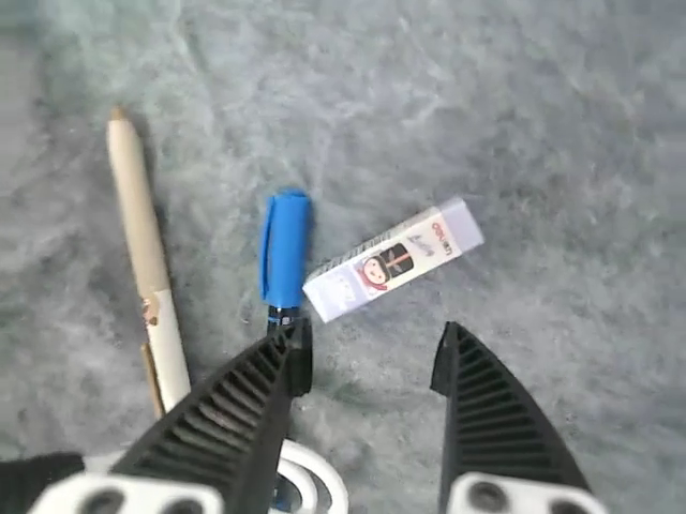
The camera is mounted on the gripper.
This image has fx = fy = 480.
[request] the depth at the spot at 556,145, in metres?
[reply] 0.165
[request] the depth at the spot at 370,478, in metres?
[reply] 0.183
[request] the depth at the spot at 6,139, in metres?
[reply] 0.186
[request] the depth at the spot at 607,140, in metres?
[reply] 0.163
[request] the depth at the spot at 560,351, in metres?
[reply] 0.170
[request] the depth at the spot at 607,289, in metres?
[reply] 0.166
